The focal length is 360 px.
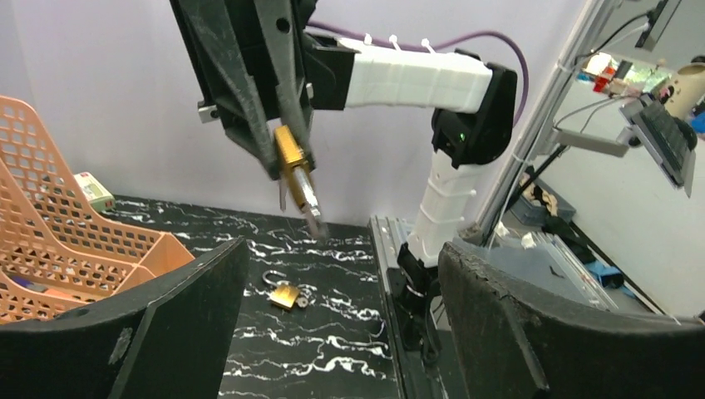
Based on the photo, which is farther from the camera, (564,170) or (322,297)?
(564,170)

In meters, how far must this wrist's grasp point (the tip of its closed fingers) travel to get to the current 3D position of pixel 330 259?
0.628

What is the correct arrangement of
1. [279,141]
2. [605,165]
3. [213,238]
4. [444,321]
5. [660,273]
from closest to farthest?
[279,141] → [444,321] → [213,238] → [660,273] → [605,165]

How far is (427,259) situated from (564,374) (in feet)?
1.731

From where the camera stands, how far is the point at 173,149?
0.786m

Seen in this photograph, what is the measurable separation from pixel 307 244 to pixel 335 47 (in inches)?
20.85

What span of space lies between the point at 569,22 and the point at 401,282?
0.617 metres

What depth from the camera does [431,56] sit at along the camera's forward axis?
1.255ft

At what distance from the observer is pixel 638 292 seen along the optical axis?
85.77 inches

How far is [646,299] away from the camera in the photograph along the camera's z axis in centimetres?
213.2

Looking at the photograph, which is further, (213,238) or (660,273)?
(660,273)

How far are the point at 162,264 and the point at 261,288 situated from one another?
174 millimetres

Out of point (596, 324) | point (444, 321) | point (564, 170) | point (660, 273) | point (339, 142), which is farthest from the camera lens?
point (564, 170)

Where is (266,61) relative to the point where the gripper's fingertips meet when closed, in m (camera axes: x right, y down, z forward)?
(-0.048, -0.107, 0.077)

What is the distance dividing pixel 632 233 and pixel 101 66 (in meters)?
2.808

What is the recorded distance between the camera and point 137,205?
77.9cm

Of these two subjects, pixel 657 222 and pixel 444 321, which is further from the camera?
pixel 657 222

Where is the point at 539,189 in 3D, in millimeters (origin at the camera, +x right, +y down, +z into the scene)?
(1484, -99, 2734)

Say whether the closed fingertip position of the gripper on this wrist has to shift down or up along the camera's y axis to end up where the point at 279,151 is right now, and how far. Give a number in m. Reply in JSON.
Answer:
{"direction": "up", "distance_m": 0.043}

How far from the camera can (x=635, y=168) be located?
7.449ft

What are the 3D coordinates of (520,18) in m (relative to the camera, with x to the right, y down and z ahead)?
(0.341, -0.361, 0.697)

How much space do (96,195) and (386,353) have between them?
2.116ft

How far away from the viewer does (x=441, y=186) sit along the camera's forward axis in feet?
1.655

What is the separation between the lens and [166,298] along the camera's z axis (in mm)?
85

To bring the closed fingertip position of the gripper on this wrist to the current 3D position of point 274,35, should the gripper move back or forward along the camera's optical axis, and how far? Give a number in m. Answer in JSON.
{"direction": "forward", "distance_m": 0.045}

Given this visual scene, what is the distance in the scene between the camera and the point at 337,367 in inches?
22.08

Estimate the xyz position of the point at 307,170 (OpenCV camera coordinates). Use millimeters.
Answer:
(-19, -15, 173)
